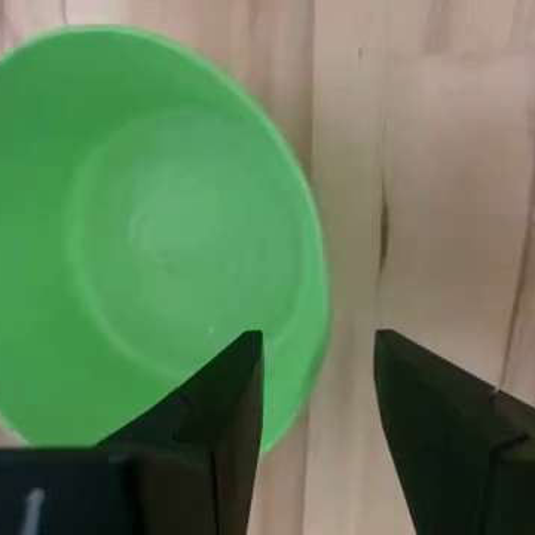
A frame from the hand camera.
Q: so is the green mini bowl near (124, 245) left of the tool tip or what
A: yes
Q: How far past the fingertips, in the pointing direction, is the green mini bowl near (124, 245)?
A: Roughly 6.2 cm ahead of the tips.
